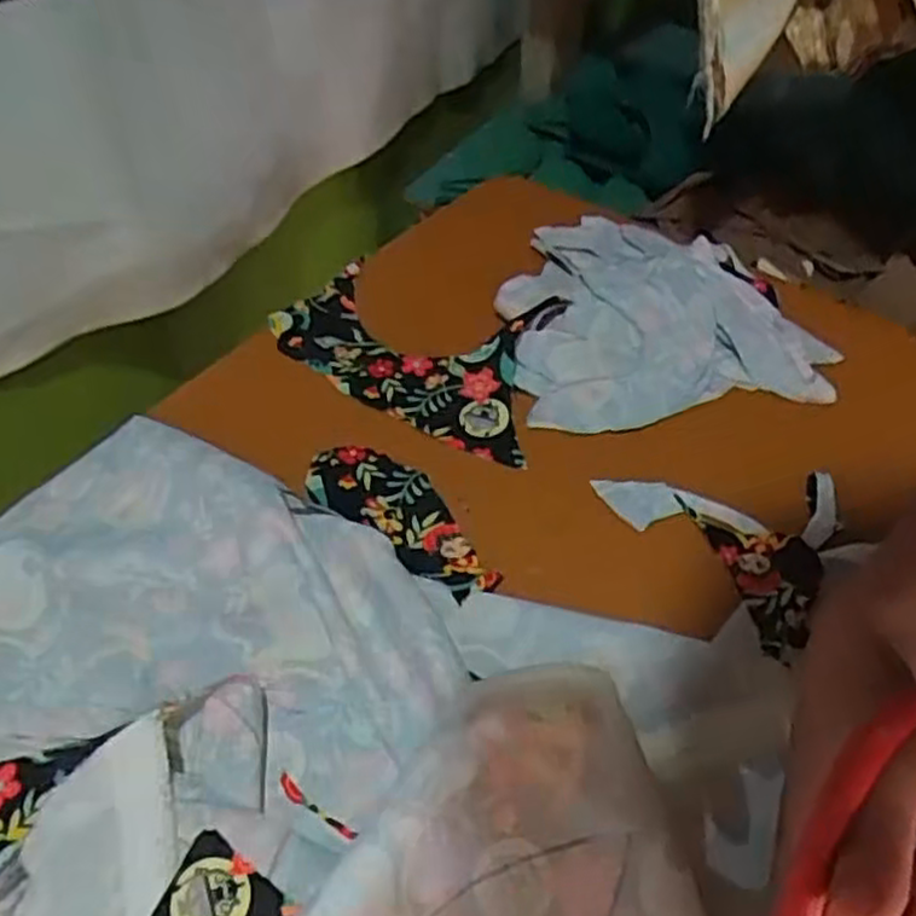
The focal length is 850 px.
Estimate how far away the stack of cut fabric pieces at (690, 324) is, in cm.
53.4
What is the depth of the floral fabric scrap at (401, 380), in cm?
50.5
